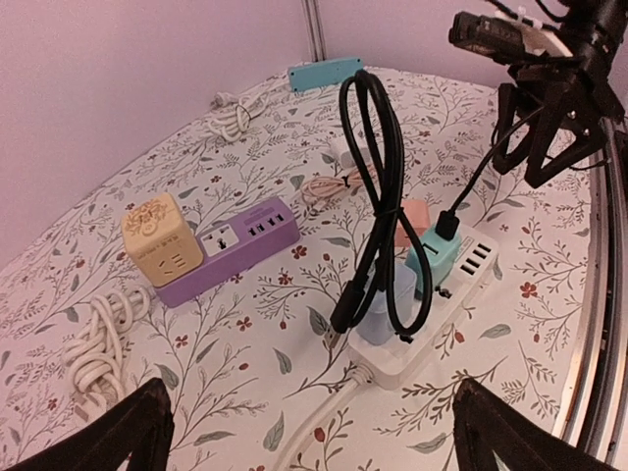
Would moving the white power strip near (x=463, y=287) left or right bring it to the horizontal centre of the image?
left

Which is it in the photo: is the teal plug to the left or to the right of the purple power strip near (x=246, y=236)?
right

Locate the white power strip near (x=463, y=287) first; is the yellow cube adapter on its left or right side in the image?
left

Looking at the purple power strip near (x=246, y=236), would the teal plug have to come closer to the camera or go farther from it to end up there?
farther

